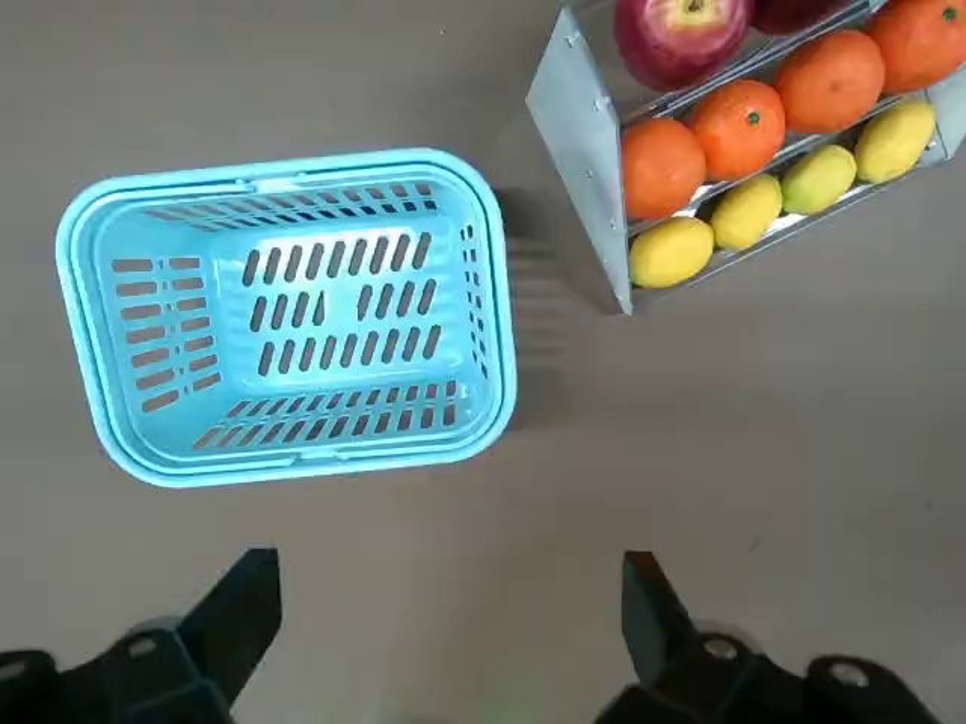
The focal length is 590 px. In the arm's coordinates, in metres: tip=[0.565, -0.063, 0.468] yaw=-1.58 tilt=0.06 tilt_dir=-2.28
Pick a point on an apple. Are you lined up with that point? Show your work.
Apple: pixel (672, 41)
Going straight down, the gripper lands at: (465, 346)
Error right in the picture ≈ 0.123 m
Error up in the picture ≈ 0.207 m
Picture right, in the arm's axes = (cos(yaw), sin(yaw)) = (cos(-1.58), sin(-1.58)) = (-0.009, -1.000)
Picture up, in the arm's axes = (-sin(yaw), cos(yaw)) = (1.000, -0.009)
Move = error right × picture right + error up × picture up = 0.123 × (-0.009, -1.000) + 0.207 × (1.000, -0.009) = (0.206, -0.125) m
New position = tip + move = (0.565, -0.063) + (0.206, -0.125) = (0.771, -0.188) m
Distance to move = √(0.206² + (-0.125)²) = 0.241 m
Lined up (within 0.02 m)? 0.241 ≥ 0.02, so no
